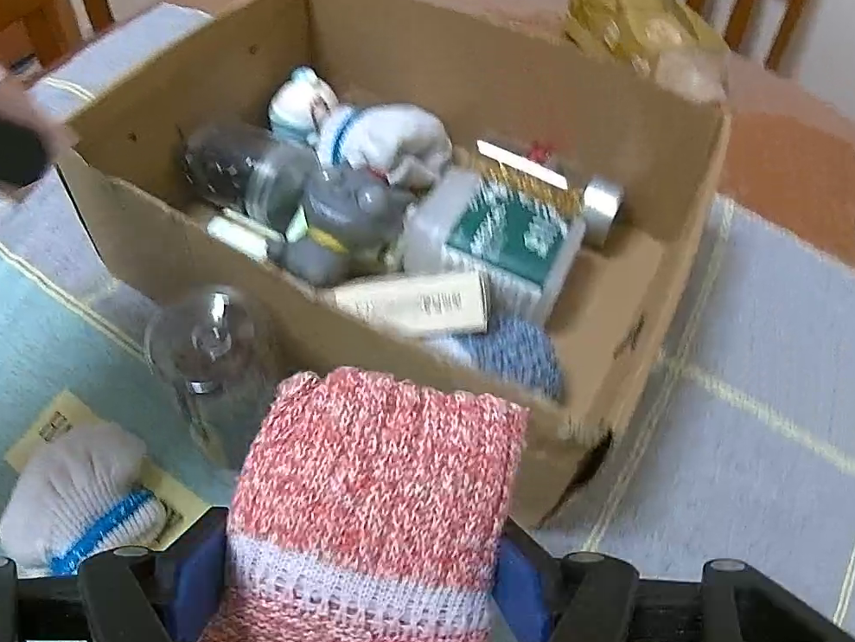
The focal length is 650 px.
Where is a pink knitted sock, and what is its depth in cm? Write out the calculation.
Pixel: (371, 499)
Edge pixels: (228, 530), (494, 567)
Span in pixels = √((494 − 228)² + (567 − 530)²) = 269 px
Real span ≈ 5.2 cm
Depth = focal length × real span ÷ span in pixels = 650 × 5.2 ÷ 269 = 12.6 cm
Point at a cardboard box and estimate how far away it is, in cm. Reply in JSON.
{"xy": [495, 81], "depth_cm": 35.4}
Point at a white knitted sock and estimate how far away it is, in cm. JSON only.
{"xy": [78, 503], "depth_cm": 25.8}
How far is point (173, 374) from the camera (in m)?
0.231
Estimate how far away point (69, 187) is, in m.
0.302
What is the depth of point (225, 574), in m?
0.120
